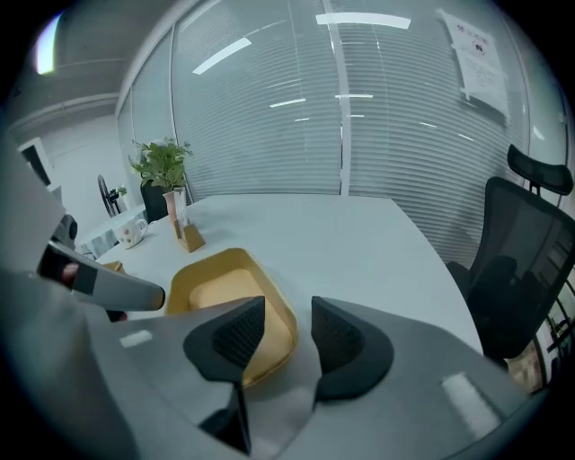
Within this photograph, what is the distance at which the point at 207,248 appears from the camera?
0.28 metres

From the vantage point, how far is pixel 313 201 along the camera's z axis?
0.49m

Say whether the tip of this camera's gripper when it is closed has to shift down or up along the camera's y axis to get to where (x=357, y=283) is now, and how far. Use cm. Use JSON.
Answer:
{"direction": "down", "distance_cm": 2.1}

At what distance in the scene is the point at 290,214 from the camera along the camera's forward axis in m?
0.41

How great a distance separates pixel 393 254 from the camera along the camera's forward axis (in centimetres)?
20.7

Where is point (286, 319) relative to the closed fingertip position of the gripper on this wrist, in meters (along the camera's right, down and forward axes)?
(0.006, 0.037, 0.017)

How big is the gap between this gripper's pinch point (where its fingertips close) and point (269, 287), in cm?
4.8

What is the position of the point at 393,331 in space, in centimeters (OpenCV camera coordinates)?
(5.1, 4.9, 4.6)

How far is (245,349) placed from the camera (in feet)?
0.24

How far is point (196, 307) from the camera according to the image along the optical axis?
0.500 feet

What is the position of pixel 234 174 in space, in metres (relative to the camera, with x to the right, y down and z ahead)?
(-0.294, -0.315, 0.710)

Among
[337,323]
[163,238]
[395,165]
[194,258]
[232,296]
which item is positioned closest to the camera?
[337,323]

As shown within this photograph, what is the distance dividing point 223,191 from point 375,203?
822 millimetres

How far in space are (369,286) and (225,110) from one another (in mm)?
906

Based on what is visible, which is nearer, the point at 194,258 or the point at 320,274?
the point at 320,274

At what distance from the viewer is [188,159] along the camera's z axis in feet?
2.55

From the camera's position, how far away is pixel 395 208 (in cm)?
38.2

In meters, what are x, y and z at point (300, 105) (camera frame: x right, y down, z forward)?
(0.055, -0.506, 0.434)

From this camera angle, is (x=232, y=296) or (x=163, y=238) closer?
(x=232, y=296)

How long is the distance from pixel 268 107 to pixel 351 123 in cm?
36.2

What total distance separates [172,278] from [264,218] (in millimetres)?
284

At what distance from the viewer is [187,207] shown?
648mm

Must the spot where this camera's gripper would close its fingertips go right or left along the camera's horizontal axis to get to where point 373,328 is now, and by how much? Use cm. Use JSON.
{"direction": "right", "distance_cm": 5.1}

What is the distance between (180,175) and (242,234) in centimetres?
27.9

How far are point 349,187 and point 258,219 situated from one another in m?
0.40

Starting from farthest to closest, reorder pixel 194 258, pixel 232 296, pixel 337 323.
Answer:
pixel 194 258
pixel 232 296
pixel 337 323

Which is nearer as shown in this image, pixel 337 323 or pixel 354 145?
pixel 337 323
